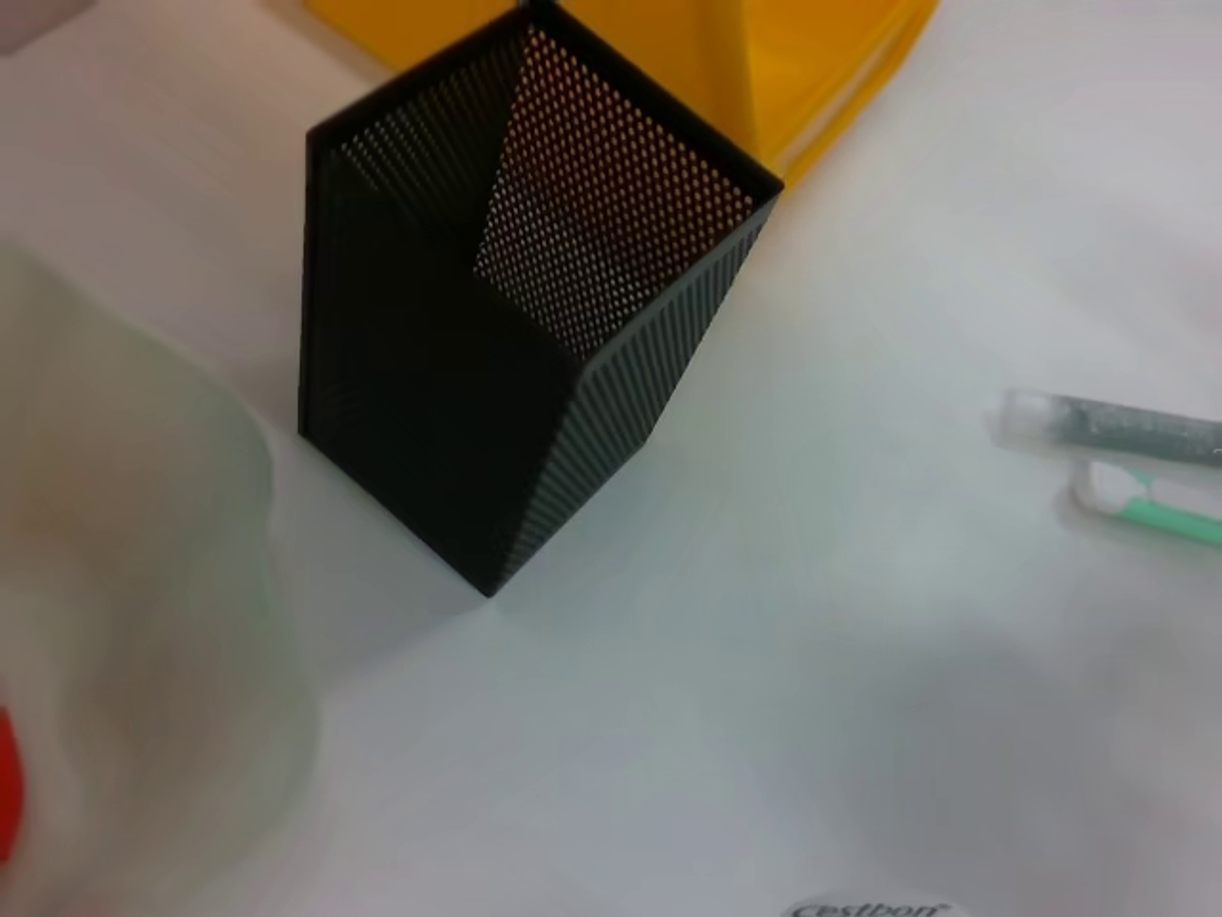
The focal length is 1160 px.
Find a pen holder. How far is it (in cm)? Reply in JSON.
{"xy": [518, 365], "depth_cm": 22.6}
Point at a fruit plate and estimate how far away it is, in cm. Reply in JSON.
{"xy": [134, 575], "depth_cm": 26.2}
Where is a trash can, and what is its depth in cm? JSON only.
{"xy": [764, 58], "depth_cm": 42.6}
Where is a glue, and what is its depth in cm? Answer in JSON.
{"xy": [1127, 430], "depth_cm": 37.8}
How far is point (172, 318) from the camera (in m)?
0.324
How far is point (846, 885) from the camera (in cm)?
29.0
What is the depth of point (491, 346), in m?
0.228
